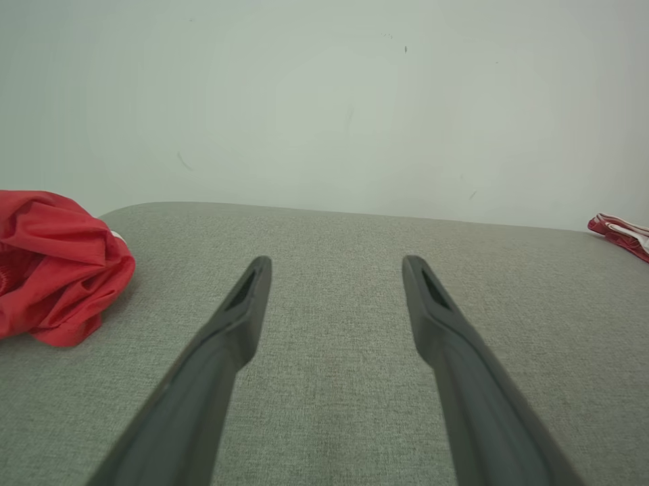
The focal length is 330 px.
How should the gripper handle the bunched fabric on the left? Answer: Pinch a fold gently and lift slowly.
distance from the crumpled garment located at [71, 261] to the spot at [311, 250]? Measure in cm. Digits only. Answer: 20.4
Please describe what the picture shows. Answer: Two gripper fingers extend over a grey-green textured surface with a bunched red cloth on the left and a red and white folded item at the right edge, before a plain pale wall.
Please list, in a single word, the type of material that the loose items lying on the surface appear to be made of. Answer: Fabric
For this image, is the camera closer to the spot at [633, 142] or not, when compared with the crumpled garment located at [71, 261]? True or false? Answer: false
Let me know the depth of the spot at [236, 182]. Measure in cm. Digits only. Answer: 61.9
Distance of the spot at [311, 250] from the lens? Measure in cm. Digits only. Answer: 35.4
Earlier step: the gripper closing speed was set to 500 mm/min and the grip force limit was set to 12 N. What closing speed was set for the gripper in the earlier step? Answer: 500 mm/min
